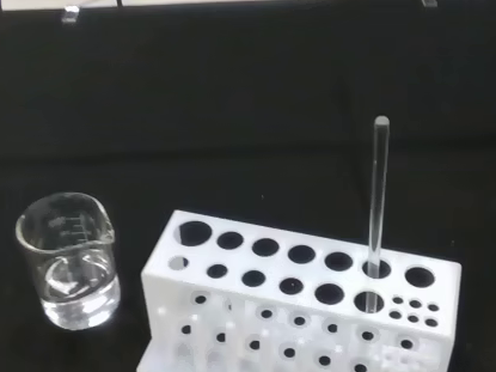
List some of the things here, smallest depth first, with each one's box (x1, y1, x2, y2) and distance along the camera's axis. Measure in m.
- glass stirring rod: [366, 116, 390, 313]; 0.410 m
- glass beaker: [16, 193, 121, 330]; 0.619 m

